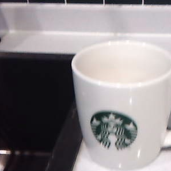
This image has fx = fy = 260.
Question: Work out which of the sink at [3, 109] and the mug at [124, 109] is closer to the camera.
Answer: mug

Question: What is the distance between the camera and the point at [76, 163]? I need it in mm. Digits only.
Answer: 244

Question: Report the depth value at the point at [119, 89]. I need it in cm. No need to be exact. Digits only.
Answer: 18

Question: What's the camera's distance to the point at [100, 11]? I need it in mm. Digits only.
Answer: 523

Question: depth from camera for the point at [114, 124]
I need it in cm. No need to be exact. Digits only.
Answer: 20

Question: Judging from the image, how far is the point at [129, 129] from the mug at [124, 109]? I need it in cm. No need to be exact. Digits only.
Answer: 2

